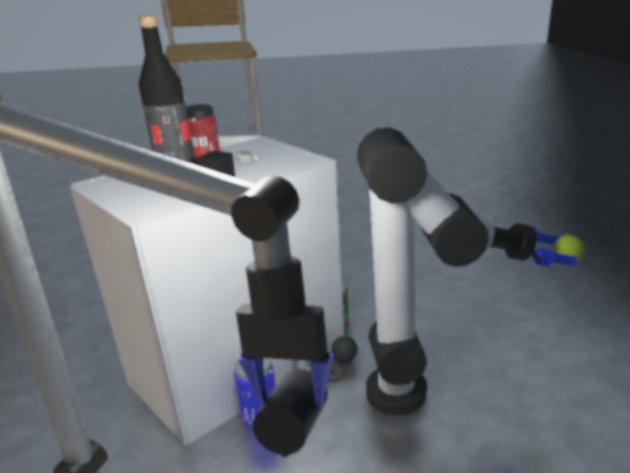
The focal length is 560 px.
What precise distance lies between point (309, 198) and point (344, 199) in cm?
112.9

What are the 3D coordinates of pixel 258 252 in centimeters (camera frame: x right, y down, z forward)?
(-6.5, 1.9, 67.7)

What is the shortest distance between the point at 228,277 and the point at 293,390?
43.1 cm

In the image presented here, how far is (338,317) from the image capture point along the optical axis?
54.75 inches

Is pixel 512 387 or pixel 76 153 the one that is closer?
pixel 76 153

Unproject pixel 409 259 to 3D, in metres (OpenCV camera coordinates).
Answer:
(0.185, 0.044, 1.078)

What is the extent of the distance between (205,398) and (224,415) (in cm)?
7.9

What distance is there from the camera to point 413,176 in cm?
97.5

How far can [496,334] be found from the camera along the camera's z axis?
1.442 metres

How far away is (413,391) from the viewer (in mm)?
1229

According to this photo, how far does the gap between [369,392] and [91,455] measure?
21.89 inches

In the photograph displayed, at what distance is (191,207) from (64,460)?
1.574ft

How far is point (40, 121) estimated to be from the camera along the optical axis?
0.707 meters

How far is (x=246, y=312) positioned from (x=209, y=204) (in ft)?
0.474

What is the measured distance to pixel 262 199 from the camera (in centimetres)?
63.8

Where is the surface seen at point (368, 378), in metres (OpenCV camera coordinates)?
(0.125, 0.329, 1.282)

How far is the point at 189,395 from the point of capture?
3.809ft

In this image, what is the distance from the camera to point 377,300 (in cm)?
113.8

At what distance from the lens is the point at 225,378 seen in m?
1.209
